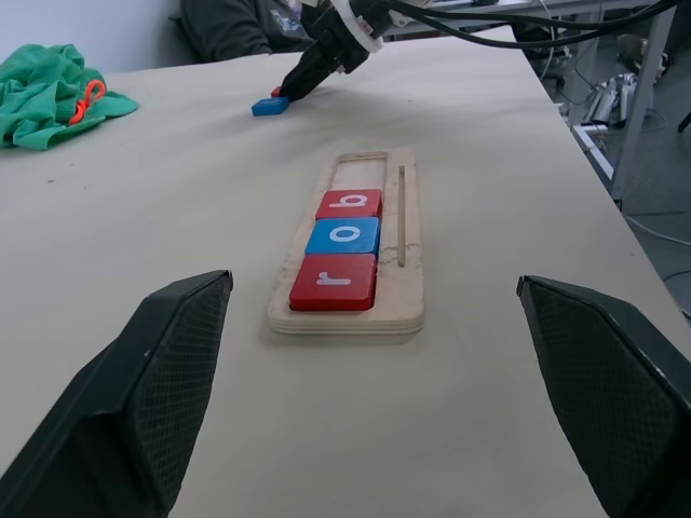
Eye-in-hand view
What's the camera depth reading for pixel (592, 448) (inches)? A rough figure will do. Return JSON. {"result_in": 3}
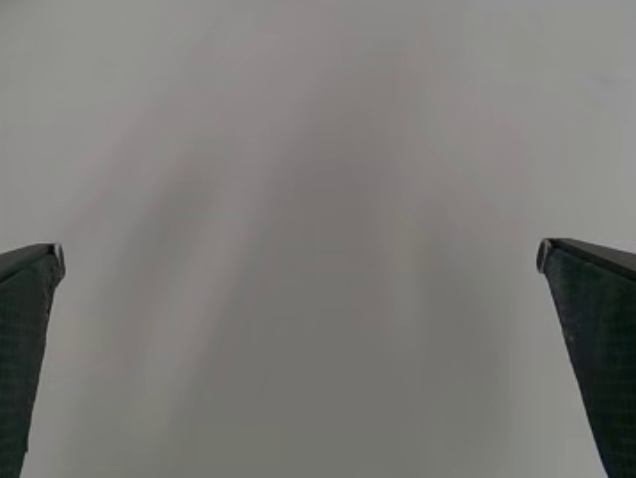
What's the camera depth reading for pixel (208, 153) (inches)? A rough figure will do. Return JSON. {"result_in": 9}
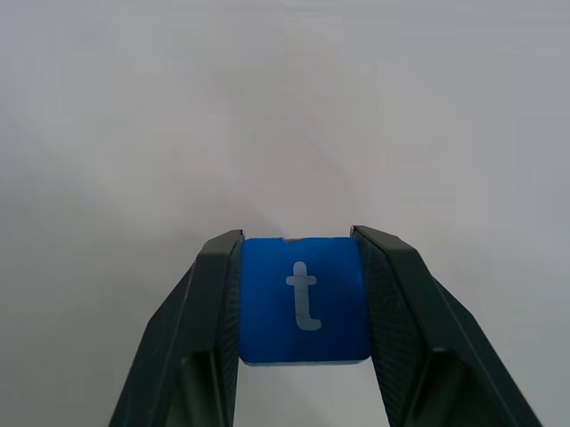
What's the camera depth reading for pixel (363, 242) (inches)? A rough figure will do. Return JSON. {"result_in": 4}
